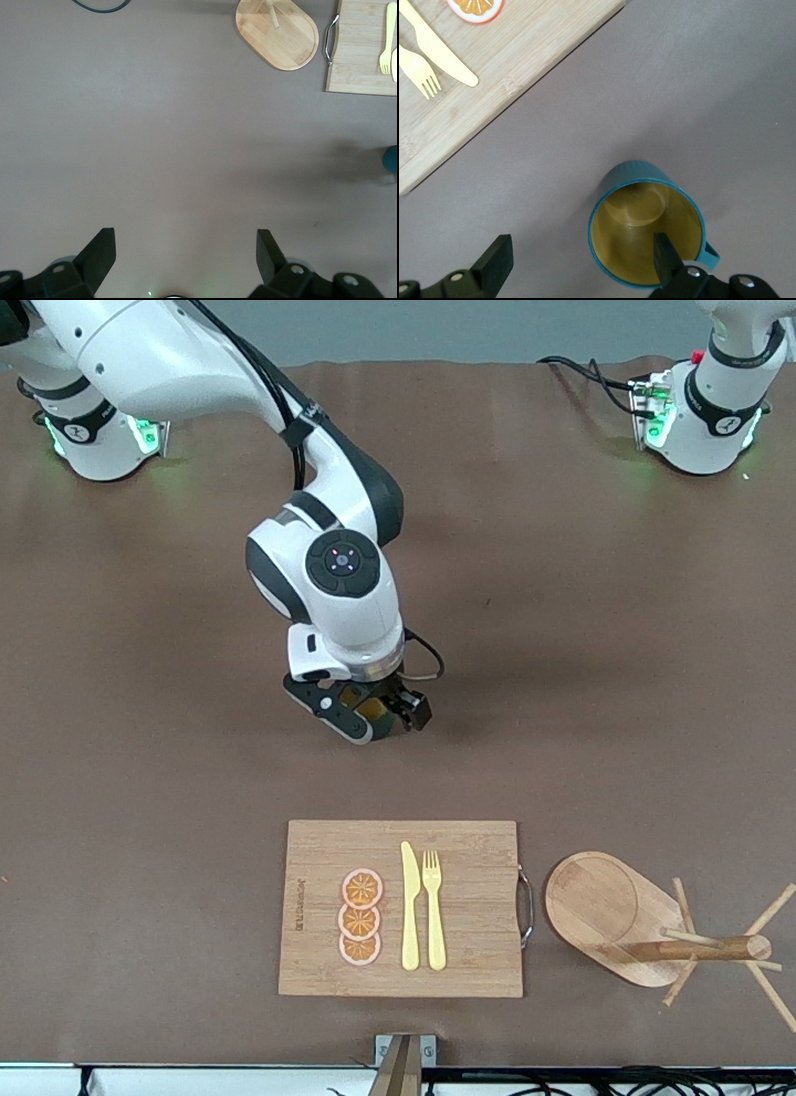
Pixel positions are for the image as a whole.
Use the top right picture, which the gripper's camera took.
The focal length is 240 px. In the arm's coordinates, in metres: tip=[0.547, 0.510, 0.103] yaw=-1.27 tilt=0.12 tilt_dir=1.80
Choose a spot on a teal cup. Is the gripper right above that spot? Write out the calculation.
Teal cup: at (647, 234)
Where the gripper would land: (584, 234)
Gap right in the picture ≈ 0.051 m
Gap up in the picture ≈ -0.036 m
Picture right, in the arm's axes = (cos(yaw), sin(yaw)) = (cos(-1.27), sin(-1.27)) = (0.296, -0.955)
Picture up, in the arm's axes = (-sin(yaw), cos(yaw)) = (0.955, 0.296)
Move = gap right · picture right + gap up · picture up = 0.051 · (0.296, -0.955) + (-0.036) · (0.955, 0.296) = (-0.019, -0.059) m
Target = tip + move = (0.547, 0.510) + (-0.019, -0.059) = (0.528, 0.451) m
Distance to move = √((-0.019)² + (-0.059)²) = 0.062 m
Lined up (within 0.02 m)? 0.062 ≥ 0.02, so no
